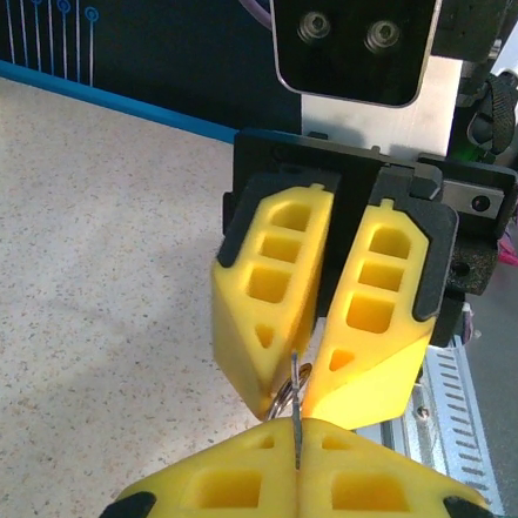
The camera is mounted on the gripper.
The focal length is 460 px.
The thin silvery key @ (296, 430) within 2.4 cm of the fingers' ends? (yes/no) yes
